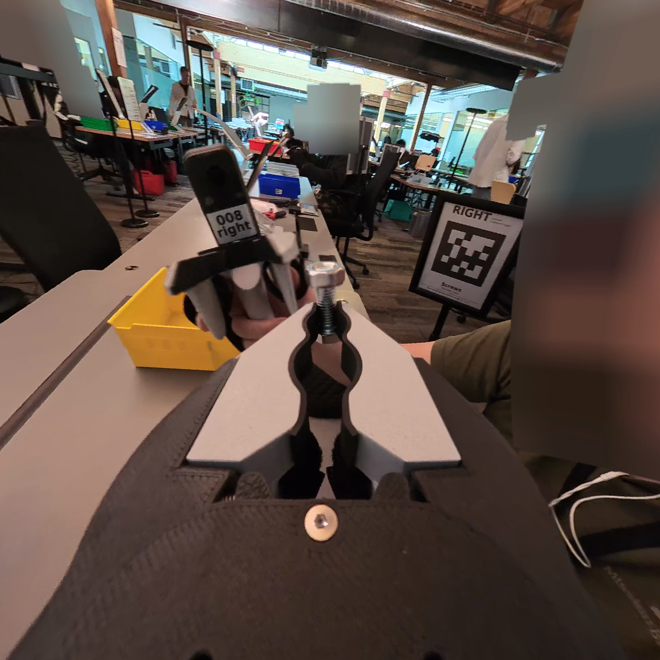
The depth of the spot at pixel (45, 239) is 77.6 cm.
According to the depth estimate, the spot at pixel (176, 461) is 6.4 cm from the camera.
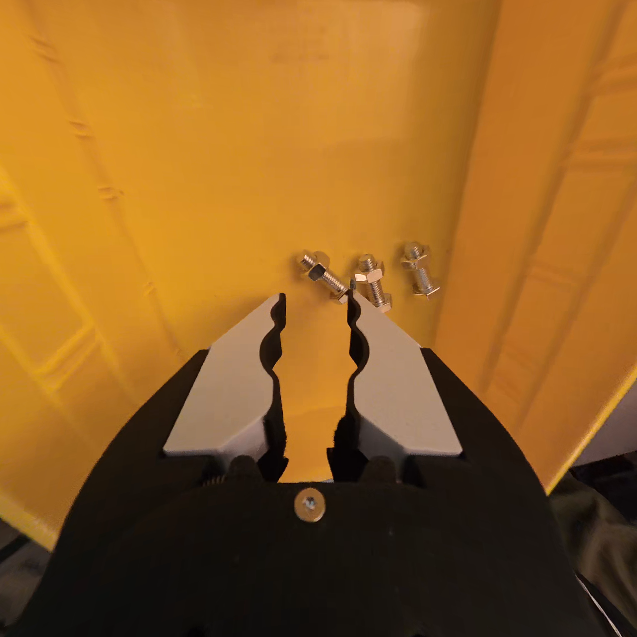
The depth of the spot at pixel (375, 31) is 11.4 cm.
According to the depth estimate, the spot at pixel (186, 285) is 15.0 cm from the camera.
